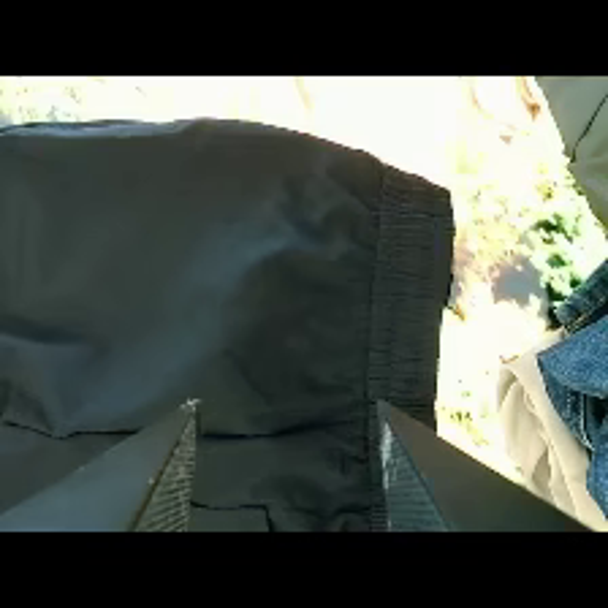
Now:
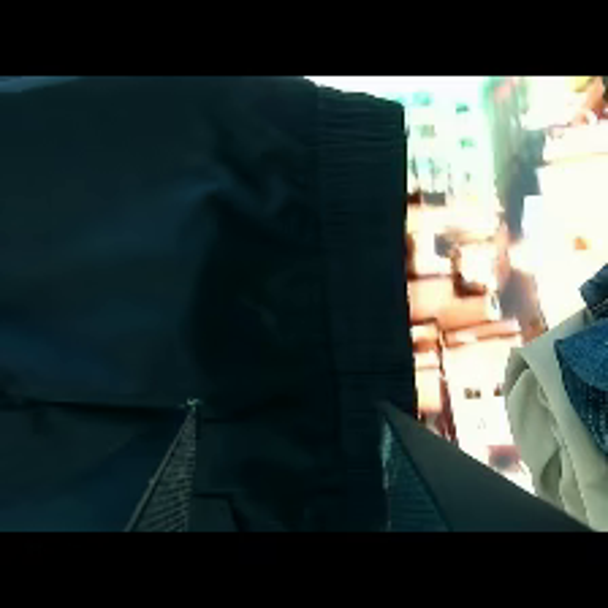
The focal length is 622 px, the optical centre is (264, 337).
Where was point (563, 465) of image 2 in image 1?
[551, 463]
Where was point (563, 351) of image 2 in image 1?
[543, 360]
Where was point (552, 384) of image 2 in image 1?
[536, 391]
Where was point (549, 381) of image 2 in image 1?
[534, 389]
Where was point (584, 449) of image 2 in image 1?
[568, 446]
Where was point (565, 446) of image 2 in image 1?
[552, 446]
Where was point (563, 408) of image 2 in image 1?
[547, 412]
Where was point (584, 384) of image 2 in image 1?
[563, 387]
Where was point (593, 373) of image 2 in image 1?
[567, 376]
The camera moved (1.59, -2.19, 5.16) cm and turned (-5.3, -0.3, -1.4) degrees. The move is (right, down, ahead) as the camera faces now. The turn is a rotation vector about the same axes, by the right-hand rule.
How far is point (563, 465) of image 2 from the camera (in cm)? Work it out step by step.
Match in image 1: (551, 463)
Lens distortion: small
Corrected for the turn = (551, 463) rotated by (5.3, 0.3, 1.4) degrees = (548, 411)
Parallax in y = 411 - 465 = -54 px
Pixels from centre = 411 - 337 = 74 px
Depth = (focal length × move down - pixels from centre × move ahead) / parallax = (622 × (-2.19) - 74 × 5.16) / (-54) = (-1362.18 - 381.84) / (-54) = -1744.02 / (-54) = 32.3 cm
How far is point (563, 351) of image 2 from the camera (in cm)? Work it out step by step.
Match in image 1: (543, 360)
Lens distortion: small
Corrected for the turn = (543, 360) rotated by (5.3, 0.3, 1.4) degrees = (547, 309)
Parallax in y = 309 - 351 = -42 px
Pixels from centre = 309 - 337 = -28 px
Depth = (focal length × move down - pixels from centre × move ahead) / parallax = (622 × (-2.19) - (-28) × 5.16) / (-42) = (-1362.18 - (-144.48)) / (-42) = -1217.7 / (-42) = 29.0 cm
